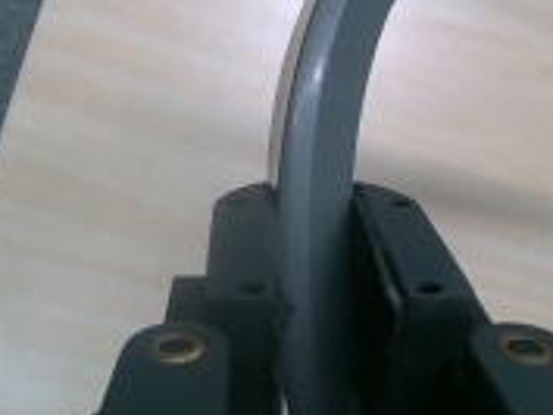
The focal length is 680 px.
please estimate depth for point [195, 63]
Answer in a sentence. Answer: The camera is 23.7 centimetres from point [195, 63].
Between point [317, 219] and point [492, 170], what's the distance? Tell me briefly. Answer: Straight line: 20.2 centimetres.
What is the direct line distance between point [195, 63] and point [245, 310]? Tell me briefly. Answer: Roughly 17.3 centimetres.
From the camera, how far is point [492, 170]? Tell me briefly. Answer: Around 27.9 centimetres.
